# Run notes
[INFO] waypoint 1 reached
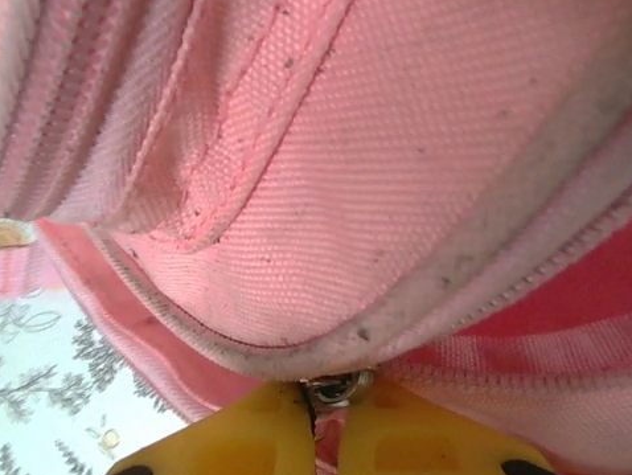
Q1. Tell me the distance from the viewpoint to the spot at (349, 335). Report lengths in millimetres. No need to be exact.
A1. 73 millimeters

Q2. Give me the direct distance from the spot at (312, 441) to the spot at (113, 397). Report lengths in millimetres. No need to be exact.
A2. 189 millimeters

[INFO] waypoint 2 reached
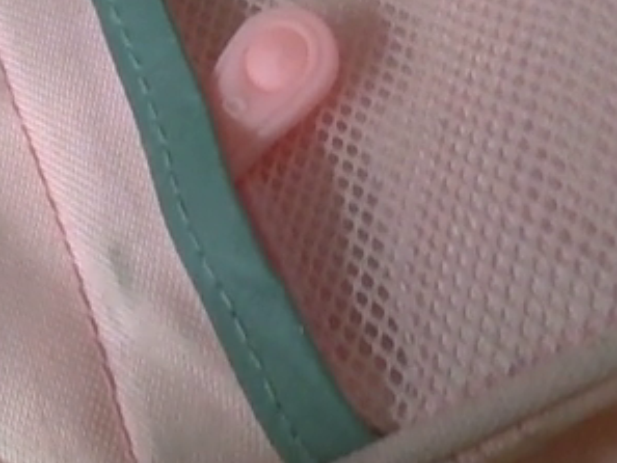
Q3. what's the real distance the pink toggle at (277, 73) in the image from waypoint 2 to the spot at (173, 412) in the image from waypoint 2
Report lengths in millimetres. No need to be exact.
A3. 38 millimeters

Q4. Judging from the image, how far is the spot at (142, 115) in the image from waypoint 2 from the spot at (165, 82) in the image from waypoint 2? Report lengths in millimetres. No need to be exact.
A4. 4 millimeters

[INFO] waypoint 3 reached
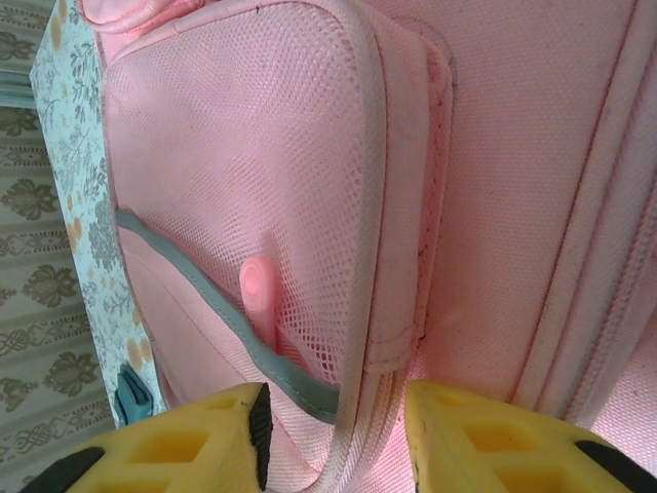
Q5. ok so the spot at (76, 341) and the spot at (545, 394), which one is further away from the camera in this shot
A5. The spot at (76, 341)

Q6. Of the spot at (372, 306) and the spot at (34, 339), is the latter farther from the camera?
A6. Yes

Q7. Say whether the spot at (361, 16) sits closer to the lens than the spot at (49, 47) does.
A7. Yes

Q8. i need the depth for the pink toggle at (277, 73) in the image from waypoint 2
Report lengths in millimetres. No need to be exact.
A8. 87 millimeters

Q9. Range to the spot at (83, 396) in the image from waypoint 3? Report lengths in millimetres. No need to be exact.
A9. 620 millimeters

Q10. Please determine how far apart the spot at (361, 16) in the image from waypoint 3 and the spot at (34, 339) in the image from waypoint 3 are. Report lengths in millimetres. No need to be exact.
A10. 709 millimeters

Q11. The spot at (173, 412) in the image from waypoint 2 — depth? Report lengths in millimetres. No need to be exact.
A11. 88 millimeters

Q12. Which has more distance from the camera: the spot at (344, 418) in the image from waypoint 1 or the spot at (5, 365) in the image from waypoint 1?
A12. The spot at (5, 365) in the image from waypoint 1

